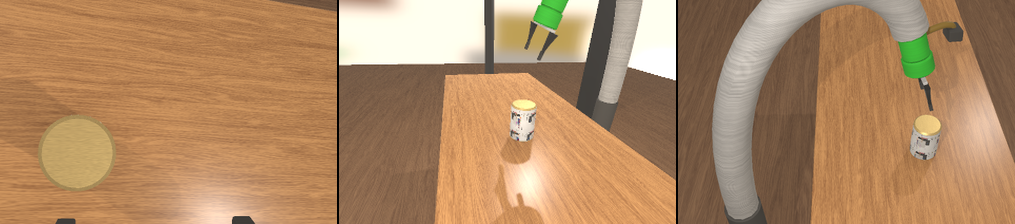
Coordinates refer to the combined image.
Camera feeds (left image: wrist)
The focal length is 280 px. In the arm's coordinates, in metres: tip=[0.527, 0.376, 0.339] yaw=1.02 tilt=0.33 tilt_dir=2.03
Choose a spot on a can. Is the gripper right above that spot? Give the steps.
Can: at (76, 152)
Spot straight below the gripper: (109, 169)
Error right in the image ≈ -0.041 m
Error up in the image ≈ 0.030 m
Image right, in the arm's axes = (cos(yaw), sin(yaw)) = (cos(1.02), sin(1.02)) = (0.523, 0.852)
Image up, in the arm's axes = (-sin(yaw), cos(yaw)) = (-0.852, 0.523)
Move = error right · image right + error up · image up = -0.041 · (0.523, 0.852) + 0.030 · (-0.852, 0.523) = (-0.047, -0.019) m
Goal = tip + move = (0.527, 0.376) + (-0.047, -0.019) = (0.480, 0.357) m
Distance to move = √((-0.047)² + (-0.019)²) = 0.051 m
Lined up (within 0.02 m)? 0.051 ≥ 0.02, so no
